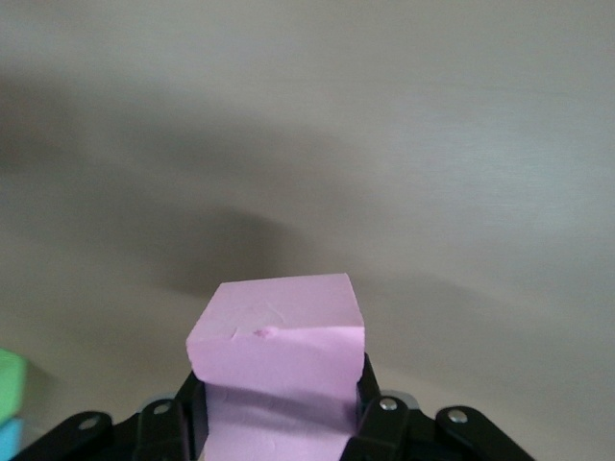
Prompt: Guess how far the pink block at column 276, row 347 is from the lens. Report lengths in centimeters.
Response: 12.1 cm from the camera.

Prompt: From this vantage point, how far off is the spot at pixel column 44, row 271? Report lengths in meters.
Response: About 0.312 m from the camera.

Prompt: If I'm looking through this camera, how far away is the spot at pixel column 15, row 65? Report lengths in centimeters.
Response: 27.6 cm from the camera.

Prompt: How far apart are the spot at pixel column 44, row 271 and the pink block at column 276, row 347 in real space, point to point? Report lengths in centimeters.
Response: Just about 28.7 cm.

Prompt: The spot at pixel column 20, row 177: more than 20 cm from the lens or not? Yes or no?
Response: Yes.

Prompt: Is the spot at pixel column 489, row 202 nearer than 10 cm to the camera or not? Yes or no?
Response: No.

